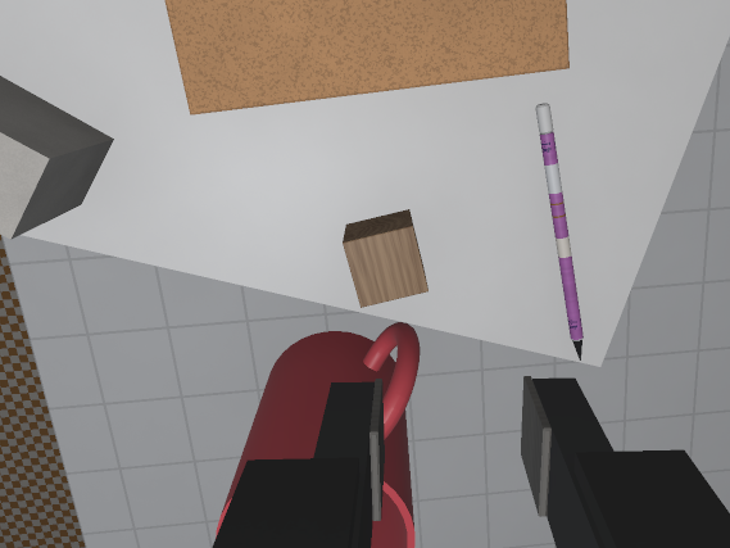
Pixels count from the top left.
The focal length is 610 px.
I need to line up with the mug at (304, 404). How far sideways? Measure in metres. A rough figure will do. left 0.06 metres
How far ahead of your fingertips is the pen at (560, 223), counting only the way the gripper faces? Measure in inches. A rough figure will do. 7 inches
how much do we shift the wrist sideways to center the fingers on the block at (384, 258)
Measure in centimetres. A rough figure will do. left 2 centimetres
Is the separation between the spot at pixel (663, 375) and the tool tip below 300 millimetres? yes
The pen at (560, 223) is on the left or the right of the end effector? right
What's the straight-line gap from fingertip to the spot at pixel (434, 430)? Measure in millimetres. 218 millimetres
